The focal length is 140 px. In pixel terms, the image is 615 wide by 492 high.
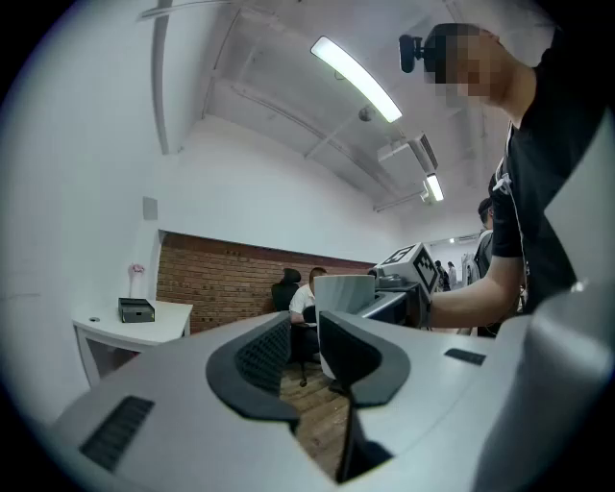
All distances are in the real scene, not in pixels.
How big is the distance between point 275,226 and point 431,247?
14.689ft

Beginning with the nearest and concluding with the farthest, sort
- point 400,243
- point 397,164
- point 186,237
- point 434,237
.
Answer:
point 186,237
point 397,164
point 434,237
point 400,243

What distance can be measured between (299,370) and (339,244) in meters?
1.887

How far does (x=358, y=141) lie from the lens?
6.746 ft

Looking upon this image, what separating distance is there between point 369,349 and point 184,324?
104.6 centimetres

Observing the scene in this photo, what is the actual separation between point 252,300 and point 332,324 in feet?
5.670

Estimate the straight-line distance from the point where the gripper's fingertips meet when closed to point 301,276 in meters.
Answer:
1.943

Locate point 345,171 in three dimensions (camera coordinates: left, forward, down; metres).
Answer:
(-0.771, 2.604, -1.452)

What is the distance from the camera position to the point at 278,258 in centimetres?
186.3

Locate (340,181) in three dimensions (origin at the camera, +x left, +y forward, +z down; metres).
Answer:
(-0.684, 2.686, -1.277)

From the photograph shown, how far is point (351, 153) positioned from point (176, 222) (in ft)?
9.004

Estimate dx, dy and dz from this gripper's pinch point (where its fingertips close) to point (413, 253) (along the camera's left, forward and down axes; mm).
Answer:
(-135, 57, -43)

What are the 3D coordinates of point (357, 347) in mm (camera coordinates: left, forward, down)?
(-30, 72, 59)

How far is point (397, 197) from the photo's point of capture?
3153 millimetres

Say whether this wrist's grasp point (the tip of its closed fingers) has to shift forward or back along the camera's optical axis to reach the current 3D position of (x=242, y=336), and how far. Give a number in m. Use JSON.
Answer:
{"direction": "back", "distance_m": 0.042}

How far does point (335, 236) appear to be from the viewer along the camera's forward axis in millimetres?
2362

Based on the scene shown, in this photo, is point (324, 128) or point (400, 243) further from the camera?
point (400, 243)

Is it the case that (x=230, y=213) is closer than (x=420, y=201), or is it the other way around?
(x=230, y=213)

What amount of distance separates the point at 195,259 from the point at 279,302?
100.6 cm

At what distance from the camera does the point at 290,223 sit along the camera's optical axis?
6.180ft

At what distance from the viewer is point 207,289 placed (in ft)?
4.330

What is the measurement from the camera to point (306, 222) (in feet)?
6.687

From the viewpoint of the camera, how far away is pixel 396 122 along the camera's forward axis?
1543 mm

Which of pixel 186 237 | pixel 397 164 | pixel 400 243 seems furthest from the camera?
pixel 400 243

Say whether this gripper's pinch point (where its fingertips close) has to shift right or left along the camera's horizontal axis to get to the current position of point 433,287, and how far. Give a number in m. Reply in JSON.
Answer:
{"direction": "right", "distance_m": 0.173}

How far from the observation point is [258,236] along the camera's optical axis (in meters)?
1.606

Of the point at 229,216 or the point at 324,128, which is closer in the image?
the point at 229,216
